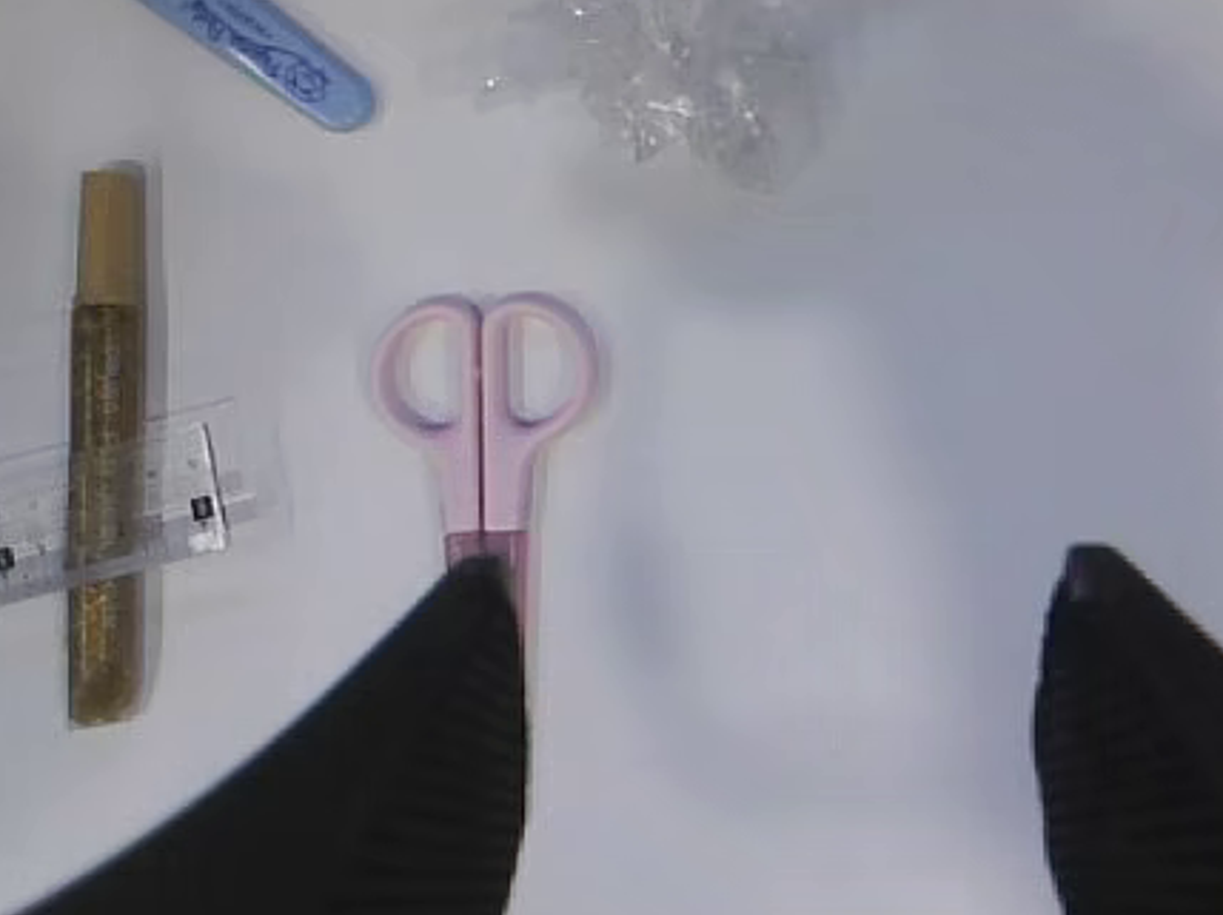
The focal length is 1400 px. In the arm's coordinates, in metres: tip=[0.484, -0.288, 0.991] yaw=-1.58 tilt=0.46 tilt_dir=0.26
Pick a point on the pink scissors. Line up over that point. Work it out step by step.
Pink scissors: pixel (486, 448)
Where the gripper would land: (872, 418)
Gap right in the picture ≈ -0.091 m
Gap up in the picture ≈ -0.007 m
Picture right, in the arm's axes = (cos(yaw), sin(yaw)) = (cos(-1.58), sin(-1.58)) = (-0.009, -1.000)
Picture up, in the arm's axes = (-sin(yaw), cos(yaw)) = (1.000, -0.009)
Move = gap right · picture right + gap up · picture up = -0.091 · (-0.009, -1.000) + (-0.007) · (1.000, -0.009) = (-0.006, 0.091) m
Goal = tip + move = (0.484, -0.288) + (-0.006, 0.091) = (0.478, -0.197) m
Distance to move = √((-0.006)² + 0.091²) = 0.091 m
Lined up already (within 0.02 m)? 0.091 ≥ 0.02, so no
